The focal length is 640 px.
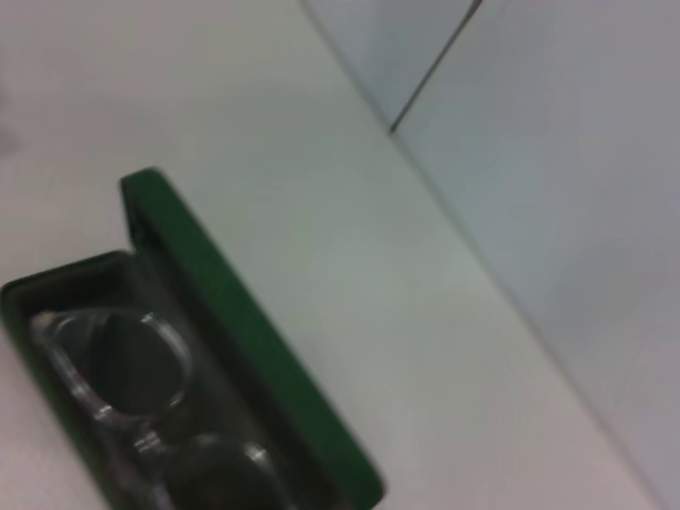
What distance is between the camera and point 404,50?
17.70 inches

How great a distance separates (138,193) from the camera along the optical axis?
0.259 meters

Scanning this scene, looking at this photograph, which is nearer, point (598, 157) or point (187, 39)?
point (598, 157)

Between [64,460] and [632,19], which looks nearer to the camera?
[64,460]

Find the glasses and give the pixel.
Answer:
(117, 362)

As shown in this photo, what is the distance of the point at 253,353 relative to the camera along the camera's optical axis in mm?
241

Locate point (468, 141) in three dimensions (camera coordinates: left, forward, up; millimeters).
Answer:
(-78, 419, 75)

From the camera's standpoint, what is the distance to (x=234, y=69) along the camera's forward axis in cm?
45.1

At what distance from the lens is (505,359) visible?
39.7cm

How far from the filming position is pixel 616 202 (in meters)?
0.345

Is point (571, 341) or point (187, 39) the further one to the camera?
point (187, 39)

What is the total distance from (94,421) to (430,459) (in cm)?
16.7

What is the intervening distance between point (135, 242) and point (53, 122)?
4.33 inches

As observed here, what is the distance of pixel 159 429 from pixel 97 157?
0.167m

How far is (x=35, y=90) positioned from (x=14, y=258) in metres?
0.123

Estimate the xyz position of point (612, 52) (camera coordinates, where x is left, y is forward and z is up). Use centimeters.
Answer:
(-13.4, 32.7, 10.3)

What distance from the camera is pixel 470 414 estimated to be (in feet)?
1.187

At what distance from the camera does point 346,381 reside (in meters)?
0.340
